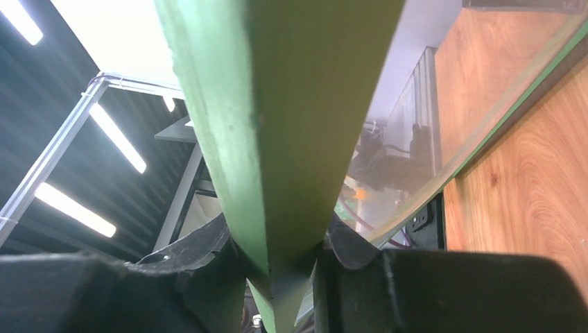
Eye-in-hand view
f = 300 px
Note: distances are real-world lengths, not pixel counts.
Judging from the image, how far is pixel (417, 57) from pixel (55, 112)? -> 283.2 centimetres
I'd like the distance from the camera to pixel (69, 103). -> 253.1 centimetres
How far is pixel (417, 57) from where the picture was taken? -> 69.5 centimetres
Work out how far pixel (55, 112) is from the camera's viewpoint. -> 242.2 centimetres
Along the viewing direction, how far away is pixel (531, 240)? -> 27.5 centimetres
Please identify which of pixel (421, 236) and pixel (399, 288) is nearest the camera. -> pixel (399, 288)
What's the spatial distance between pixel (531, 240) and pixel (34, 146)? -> 304.4 centimetres
